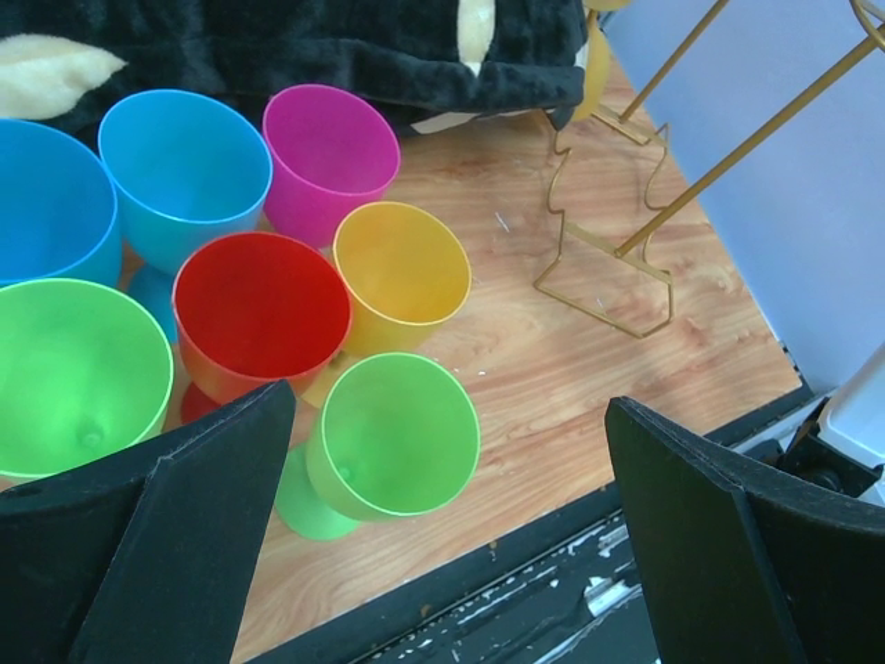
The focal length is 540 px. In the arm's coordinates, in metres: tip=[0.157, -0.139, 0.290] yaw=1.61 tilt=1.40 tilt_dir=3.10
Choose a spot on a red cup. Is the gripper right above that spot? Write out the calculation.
Red cup: pixel (259, 300)
Where the gripper would land: (337, 491)
Gap right in the image ~ -0.050 m
Gap up in the image ~ 0.113 m
Image right, in the arm's axes = (cos(yaw), sin(yaw)) = (cos(1.61), sin(1.61)) = (-0.039, 0.999)
Image up, in the arm's axes = (-sin(yaw), cos(yaw)) = (-0.999, -0.039)
Move = gap right * image right + gap up * image up = -0.050 * (-0.039, 0.999) + 0.113 * (-0.999, -0.039) = (-0.111, -0.054) m
Target = tip + move = (0.157, -0.139) + (-0.111, -0.054) = (0.046, -0.193) m
Distance to move = sqrt((-0.111)**2 + (-0.054)**2) = 0.123 m
Lined up (within 0.02 m)? 0.123 >= 0.02, so no
